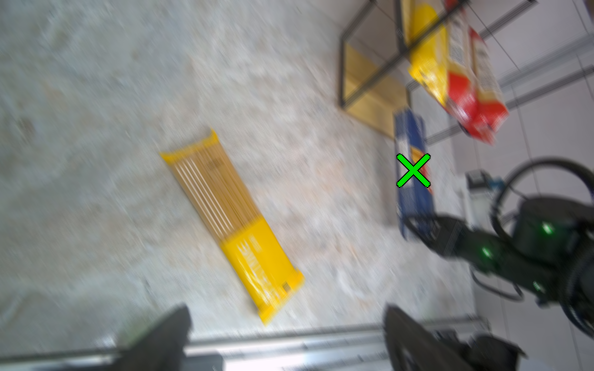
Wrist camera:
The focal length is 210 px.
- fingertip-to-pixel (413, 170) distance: 428mm.
